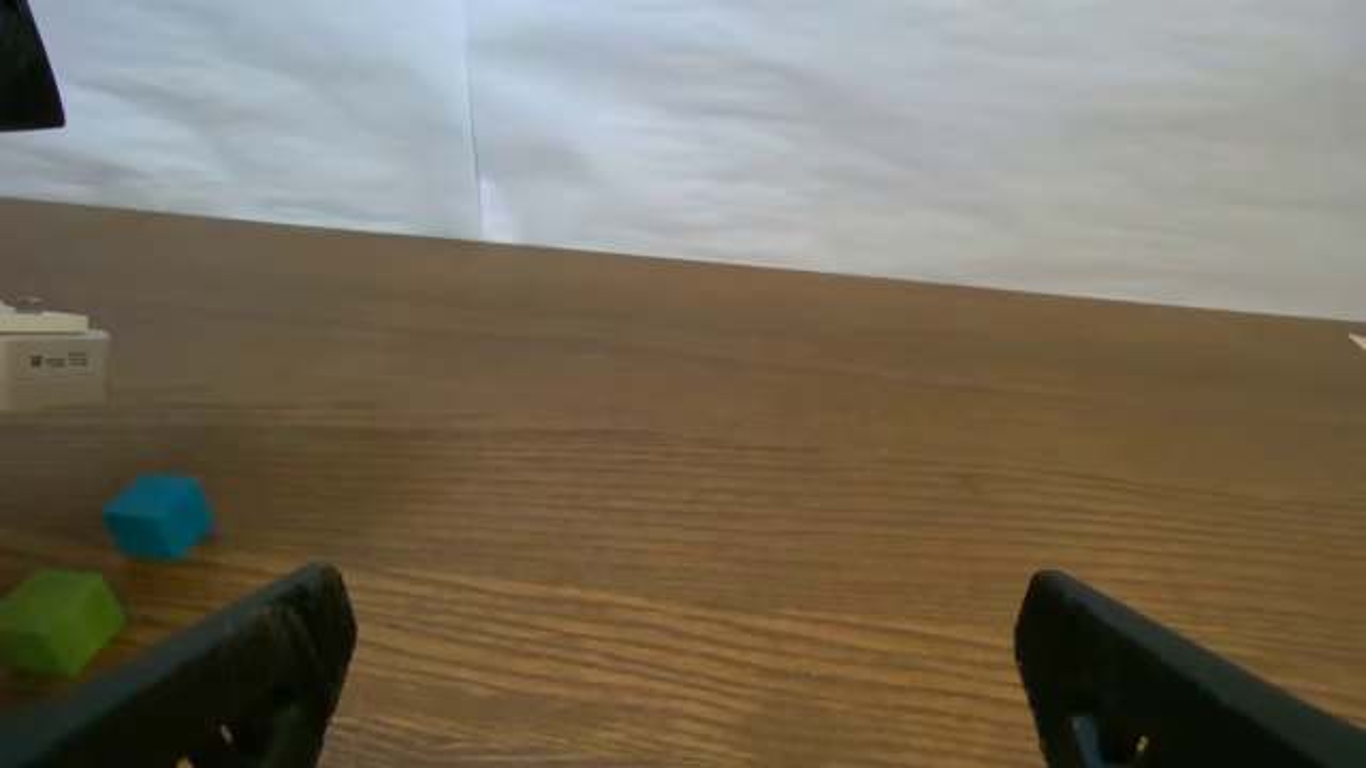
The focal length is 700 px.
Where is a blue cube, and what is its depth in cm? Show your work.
Pixel: (161, 515)
Opposite edges: (157, 474), (157, 560)
Size in pixels = 560 - 474 = 86 px
Real size ≈ 3.8 cm
Depth = focal length · real size / size in pixels = 700 · 3.8 / 86 = 30.9 cm
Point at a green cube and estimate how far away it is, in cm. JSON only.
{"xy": [58, 619], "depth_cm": 25.4}
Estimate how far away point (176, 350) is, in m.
0.46
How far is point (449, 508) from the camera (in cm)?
35.1
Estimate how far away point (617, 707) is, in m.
0.27
